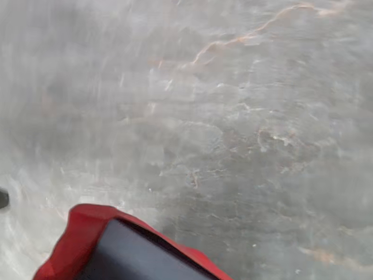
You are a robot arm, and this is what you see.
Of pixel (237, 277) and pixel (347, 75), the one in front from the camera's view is pixel (237, 277).
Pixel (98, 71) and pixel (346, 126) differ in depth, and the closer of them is pixel (346, 126).
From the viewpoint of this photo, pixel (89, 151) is 17.5 inches away.
